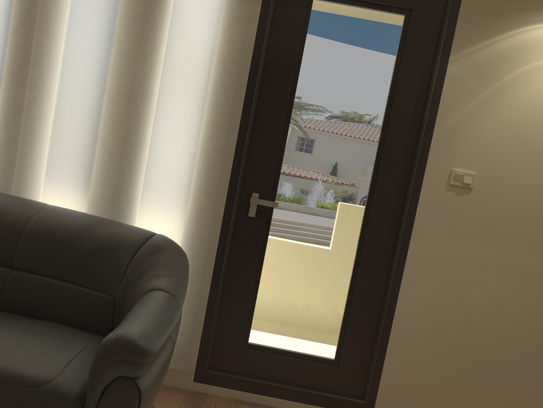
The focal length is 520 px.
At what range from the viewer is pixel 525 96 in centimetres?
273

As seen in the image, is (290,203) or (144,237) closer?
(144,237)

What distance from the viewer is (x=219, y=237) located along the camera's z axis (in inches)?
111

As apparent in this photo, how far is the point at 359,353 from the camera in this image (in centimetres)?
288

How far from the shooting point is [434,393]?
2.87m

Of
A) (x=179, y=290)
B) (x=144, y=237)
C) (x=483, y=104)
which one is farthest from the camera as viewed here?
(x=483, y=104)

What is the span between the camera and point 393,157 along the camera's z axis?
2787 millimetres

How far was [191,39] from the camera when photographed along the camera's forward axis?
8.90ft

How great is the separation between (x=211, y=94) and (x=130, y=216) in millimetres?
784

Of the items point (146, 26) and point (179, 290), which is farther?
point (146, 26)

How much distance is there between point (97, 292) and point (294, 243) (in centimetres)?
106

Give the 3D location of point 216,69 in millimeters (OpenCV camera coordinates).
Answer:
(-286, -703, 2722)

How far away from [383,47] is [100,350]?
2036mm

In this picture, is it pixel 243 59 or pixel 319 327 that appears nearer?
pixel 243 59

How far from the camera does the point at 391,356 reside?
9.37 ft

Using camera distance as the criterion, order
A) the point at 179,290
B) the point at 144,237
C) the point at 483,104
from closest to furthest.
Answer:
the point at 179,290 < the point at 144,237 < the point at 483,104

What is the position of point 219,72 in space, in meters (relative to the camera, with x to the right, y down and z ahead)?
(-0.27, -0.69, 2.72)

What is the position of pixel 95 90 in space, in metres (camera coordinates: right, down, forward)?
(-0.93, -0.60, 2.74)

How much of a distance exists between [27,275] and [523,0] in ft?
9.17

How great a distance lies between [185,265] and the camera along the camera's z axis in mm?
2549

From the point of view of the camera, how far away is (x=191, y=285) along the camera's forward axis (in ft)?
9.26

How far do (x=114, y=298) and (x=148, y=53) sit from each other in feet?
4.17

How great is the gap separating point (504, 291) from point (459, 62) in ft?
4.06
